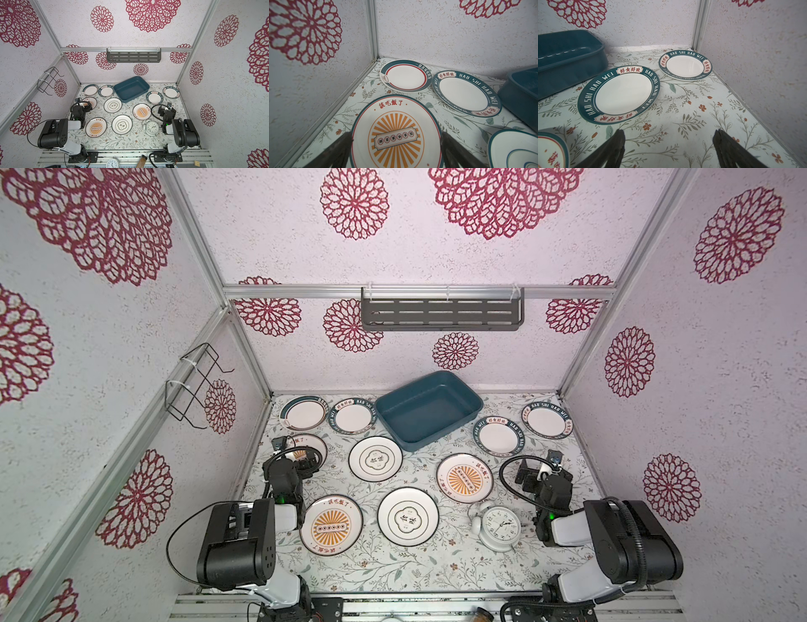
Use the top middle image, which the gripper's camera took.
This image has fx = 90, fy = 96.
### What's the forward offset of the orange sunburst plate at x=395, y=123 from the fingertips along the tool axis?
Something like 0.091 metres.

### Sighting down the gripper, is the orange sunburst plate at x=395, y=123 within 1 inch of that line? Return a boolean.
False

